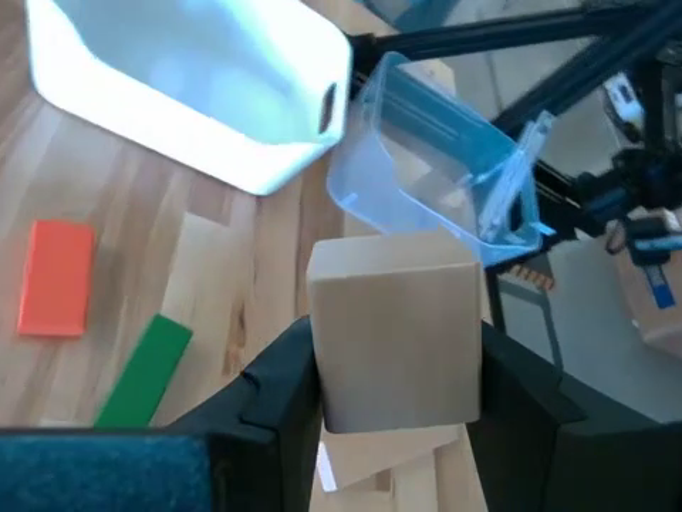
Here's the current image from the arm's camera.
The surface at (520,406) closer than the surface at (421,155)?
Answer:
yes
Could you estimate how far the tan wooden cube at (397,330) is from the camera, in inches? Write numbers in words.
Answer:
three inches
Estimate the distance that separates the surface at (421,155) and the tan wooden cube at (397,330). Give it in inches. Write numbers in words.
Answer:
eighteen inches
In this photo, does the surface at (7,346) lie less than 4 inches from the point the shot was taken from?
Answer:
no
